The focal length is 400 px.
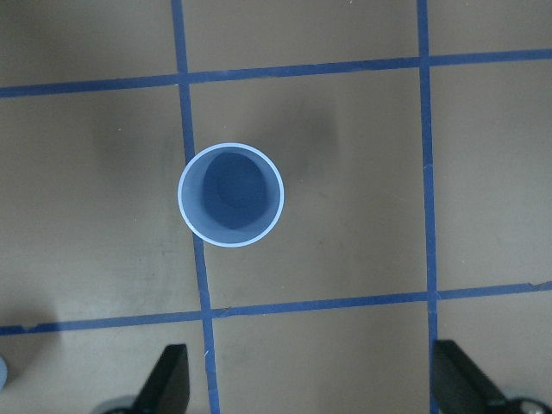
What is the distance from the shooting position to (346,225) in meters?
0.413

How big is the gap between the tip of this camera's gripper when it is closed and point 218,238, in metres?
0.169

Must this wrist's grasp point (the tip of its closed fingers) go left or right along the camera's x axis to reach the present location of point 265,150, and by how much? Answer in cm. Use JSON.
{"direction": "left", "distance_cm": 2.4}

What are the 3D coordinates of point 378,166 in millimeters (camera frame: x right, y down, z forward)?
(102, -42, 405)

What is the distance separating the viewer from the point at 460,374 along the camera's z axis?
0.123m

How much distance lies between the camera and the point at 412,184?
409 mm

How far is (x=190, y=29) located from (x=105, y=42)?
0.081 m

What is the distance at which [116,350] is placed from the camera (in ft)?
1.381

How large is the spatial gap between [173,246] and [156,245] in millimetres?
17

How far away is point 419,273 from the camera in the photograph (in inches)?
16.60

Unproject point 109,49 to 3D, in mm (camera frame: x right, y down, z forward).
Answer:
(-160, -151, 380)

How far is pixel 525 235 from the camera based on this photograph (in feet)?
1.376

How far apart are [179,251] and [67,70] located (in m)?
0.205

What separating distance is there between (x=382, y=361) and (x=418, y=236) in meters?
0.141

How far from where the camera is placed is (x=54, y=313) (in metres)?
0.414

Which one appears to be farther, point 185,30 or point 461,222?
point 461,222

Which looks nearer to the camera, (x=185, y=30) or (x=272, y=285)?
(x=185, y=30)

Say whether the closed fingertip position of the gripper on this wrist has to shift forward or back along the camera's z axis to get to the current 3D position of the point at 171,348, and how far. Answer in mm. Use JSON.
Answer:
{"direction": "back", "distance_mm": 19}

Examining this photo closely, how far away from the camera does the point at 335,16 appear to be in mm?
383

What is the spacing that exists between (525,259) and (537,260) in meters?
0.014

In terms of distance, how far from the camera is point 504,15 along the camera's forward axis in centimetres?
38.7

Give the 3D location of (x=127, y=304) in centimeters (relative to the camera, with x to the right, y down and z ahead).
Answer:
(-15.5, 9.9, 41.5)

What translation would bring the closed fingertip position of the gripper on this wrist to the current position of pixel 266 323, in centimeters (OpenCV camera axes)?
(-2.3, 6.3, 26.3)

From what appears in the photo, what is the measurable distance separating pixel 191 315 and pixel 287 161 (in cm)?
18.8
